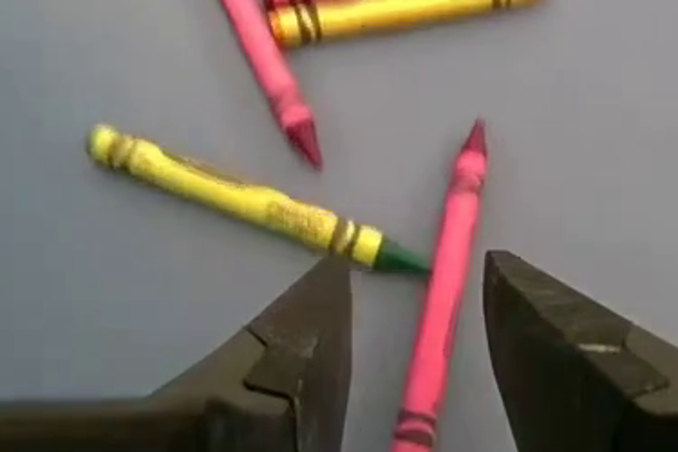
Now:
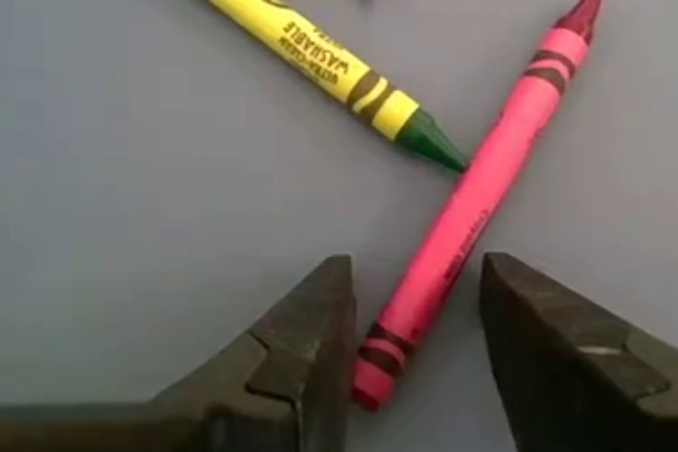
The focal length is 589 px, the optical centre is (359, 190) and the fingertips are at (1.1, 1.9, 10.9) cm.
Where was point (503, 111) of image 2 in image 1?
[444, 219]
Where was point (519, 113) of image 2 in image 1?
[457, 217]
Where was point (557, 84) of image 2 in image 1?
[476, 192]
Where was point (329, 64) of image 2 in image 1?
[309, 222]
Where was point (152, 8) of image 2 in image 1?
[153, 216]
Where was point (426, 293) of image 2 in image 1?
[434, 372]
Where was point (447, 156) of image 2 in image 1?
[413, 265]
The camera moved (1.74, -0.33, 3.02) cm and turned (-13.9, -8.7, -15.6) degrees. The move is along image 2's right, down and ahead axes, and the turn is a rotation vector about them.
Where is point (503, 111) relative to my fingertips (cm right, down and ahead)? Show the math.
Match in image 1: (444, 219)
Lens distortion: small
Without the rotation = (444, 219) rotated by (13.9, 8.7, 15.6) degrees = (547, 110)
Disparity in x = 547 - 503 = 44 px
Pixels from centre = 547 - 359 = 188 px
Depth = (focal length * move right - pixels from centre * move ahead) / disparity = (589 * 1.74 - 188 * 3.02) / 44 = (1024.86 - 567.76) / 44 = 457.1 / 44 = 10.4 cm
Right of the camera = (x - centre x) * depth / focal length = (503 - 359) * 10.4 / 589 = 2.5 cm
Down from the camera = (y - centre y) * depth / focal length = (111 - 190) * 10.4 / 589 = -1.4 cm
Offset = (right, down, depth) - fingertips = (2.5, -1.4, 10.4) - (1.1, 1.9, 10.9) = (1.4, -3.3, -0.5) cm
If I closed now, would that point be between the fingertips? no
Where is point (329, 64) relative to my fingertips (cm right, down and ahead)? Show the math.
Match in image 1: (309, 222)
Lens distortion: small
Without the rotation = (309, 222) rotated by (13.9, 8.7, 15.6) degrees = (411, 77)
Disparity in x = 411 - 329 = 82 px
Pixels from centre = 411 - 359 = 52 px
Depth = (focal length * move right - pixels from centre * move ahead) / disparity = (589 * 1.74 - 52 * 3.02) / 82 = (1024.86 - 157.04) / 82 = 867.82 / 82 = 10.6 cm
Right of the camera = (x - centre x) * depth / focal length = (329 - 359) * 10.6 / 589 = -0.5 cm
Down from the camera = (y - centre y) * depth / focal length = (64 - 190) * 10.6 / 589 = -2.3 cm
Offset = (right, down, depth) - fingertips = (-0.5, -2.3, 10.6) - (1.1, 1.9, 10.9) = (-1.6, -4.2, -0.3) cm
If I closed now, would that point be between the fingertips? no
